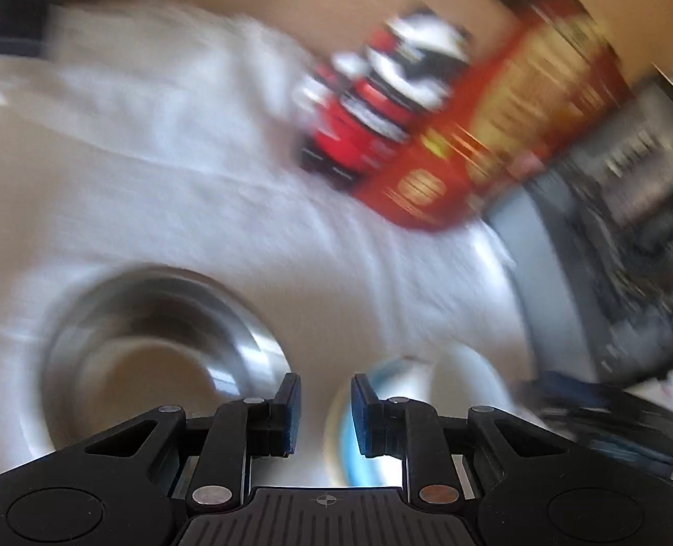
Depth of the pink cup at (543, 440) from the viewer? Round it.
No pink cup in view, so I can't say.
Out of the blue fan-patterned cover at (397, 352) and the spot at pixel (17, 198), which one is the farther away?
This photo doesn't show any blue fan-patterned cover.
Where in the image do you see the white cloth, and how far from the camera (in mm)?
(170, 183), 344 mm
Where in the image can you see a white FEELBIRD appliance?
I don't see a white FEELBIRD appliance.
